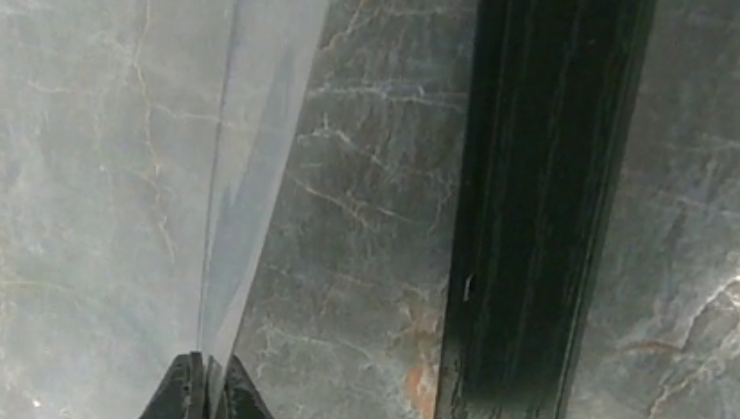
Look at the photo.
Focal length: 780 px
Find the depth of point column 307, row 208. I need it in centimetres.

~14.3 centimeters.

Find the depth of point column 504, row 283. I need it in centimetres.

~13.4 centimeters.

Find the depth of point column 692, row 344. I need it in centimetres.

~12.7 centimeters.

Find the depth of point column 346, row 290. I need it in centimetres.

~14.8 centimeters.

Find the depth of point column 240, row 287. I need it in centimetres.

~15.9 centimeters.

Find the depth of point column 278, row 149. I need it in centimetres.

~14.1 centimeters.

